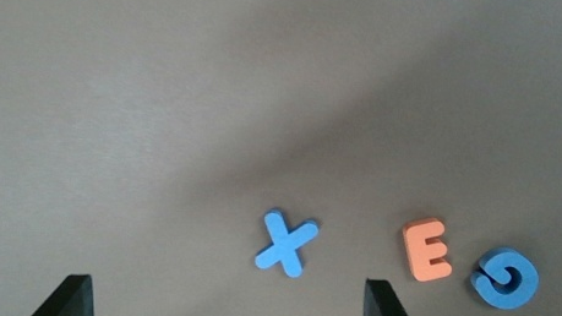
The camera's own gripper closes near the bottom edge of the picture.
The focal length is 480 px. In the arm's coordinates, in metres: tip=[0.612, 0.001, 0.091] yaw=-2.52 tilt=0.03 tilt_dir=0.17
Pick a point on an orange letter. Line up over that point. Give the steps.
Orange letter: pixel (427, 250)
Spot straight below the gripper: (244, 223)
Error right in the image ≈ 0.099 m
Error up in the image ≈ -0.014 m
Image right, in the arm's axes = (cos(yaw), sin(yaw)) = (cos(-2.52), sin(-2.52)) = (-0.813, -0.582)
Image up, in the arm's axes = (-sin(yaw), cos(yaw)) = (0.582, -0.813)
Move = error right · image right + error up · image up = 0.099 · (-0.813, -0.582) + (-0.014) · (0.582, -0.813) = (-0.089, -0.046) m
Target = tip + move = (0.612, 0.001) + (-0.089, -0.046) = (0.523, -0.045) m
Length of the move = √((-0.089)² + (-0.046)²) = 0.100 m
Lined up to begin with (within 0.02 m)? 0.100 ≥ 0.02, so no
